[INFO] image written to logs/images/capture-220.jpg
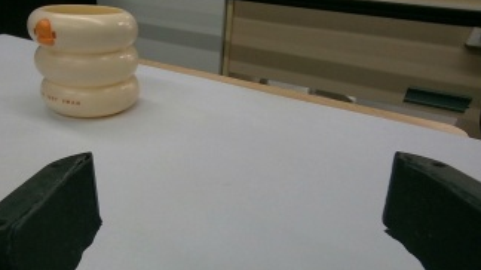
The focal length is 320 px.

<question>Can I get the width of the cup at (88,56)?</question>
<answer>0.098 metres</answer>
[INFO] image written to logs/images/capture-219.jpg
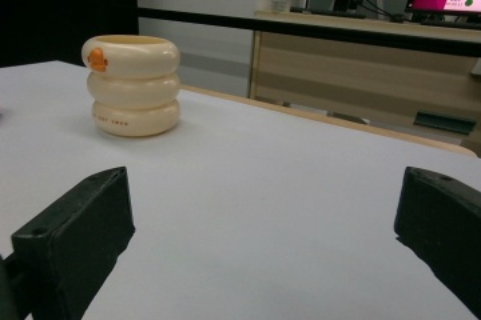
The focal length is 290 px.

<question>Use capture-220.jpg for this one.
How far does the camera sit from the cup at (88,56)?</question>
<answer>0.303 metres</answer>
